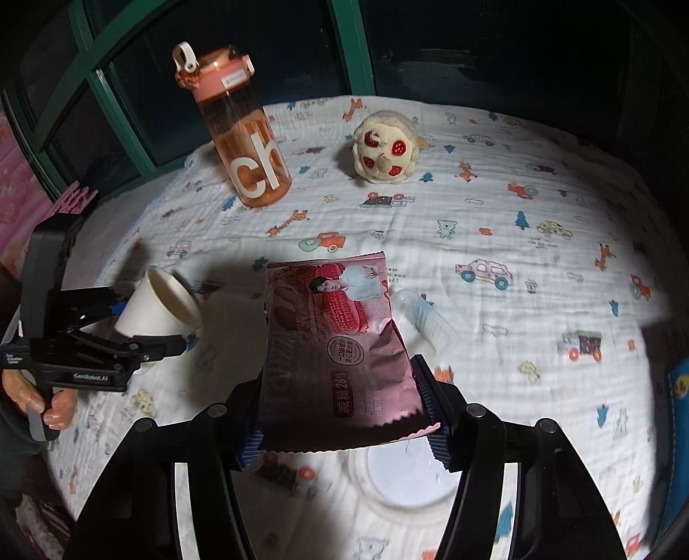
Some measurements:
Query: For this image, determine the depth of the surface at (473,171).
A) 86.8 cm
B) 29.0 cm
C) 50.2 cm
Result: B
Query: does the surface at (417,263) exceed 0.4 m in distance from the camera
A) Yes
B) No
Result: B
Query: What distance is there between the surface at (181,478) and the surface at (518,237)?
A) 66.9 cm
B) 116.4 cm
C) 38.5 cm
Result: C
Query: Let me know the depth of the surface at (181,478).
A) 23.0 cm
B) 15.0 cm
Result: B
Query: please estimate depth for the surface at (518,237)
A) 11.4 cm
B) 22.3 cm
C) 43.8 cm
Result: B
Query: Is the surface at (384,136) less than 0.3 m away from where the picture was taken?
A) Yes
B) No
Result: A
